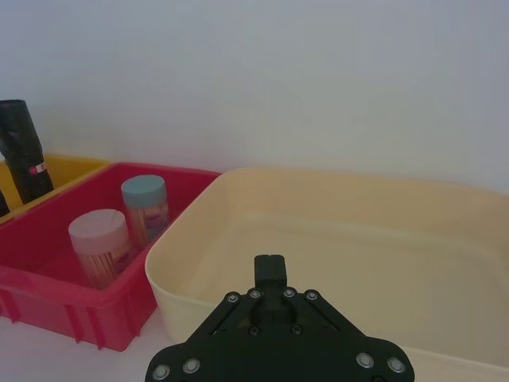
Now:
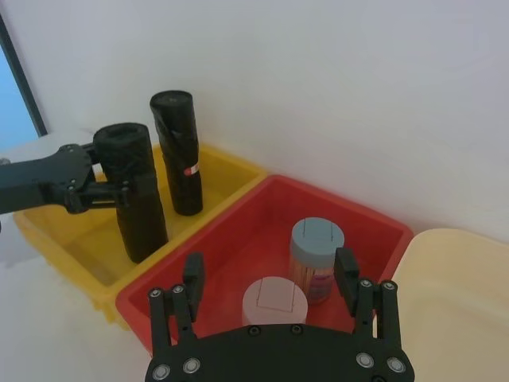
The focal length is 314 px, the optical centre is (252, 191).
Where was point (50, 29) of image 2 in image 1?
out of view
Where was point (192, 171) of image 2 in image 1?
[38, 170]
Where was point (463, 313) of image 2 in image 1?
[273, 228]
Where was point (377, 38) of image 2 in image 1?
[158, 38]
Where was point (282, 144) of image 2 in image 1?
[119, 136]
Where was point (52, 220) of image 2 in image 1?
out of view
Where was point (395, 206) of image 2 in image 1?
[213, 163]
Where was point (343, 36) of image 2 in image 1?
[137, 40]
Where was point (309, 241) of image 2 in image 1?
[135, 188]
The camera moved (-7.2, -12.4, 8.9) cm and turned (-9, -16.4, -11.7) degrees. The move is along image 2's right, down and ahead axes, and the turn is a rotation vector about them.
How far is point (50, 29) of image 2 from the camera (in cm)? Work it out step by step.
Same point in image 1: out of view, so can't triangulate
Depth ≈ 54.9 cm
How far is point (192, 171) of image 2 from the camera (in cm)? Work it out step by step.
Same point in image 1: (38, 170)
Lens distortion: small
Corrected for the turn = (38, 170) rotated by (9, 16.4, 11.7) degrees = (158, 95)
Disparity in y = 95 - 171 = -76 px
Pixels from centre = 95 - 191 = -96 px
Depth = (focal length · move down - pixels from centre · move ahead) / disparity = (314 · (-12.4) - (-96) · 8.9) / (-76) = (-3893.6 - (-854.4)) / (-76) = -3039.2 / (-76) = 40.0 cm
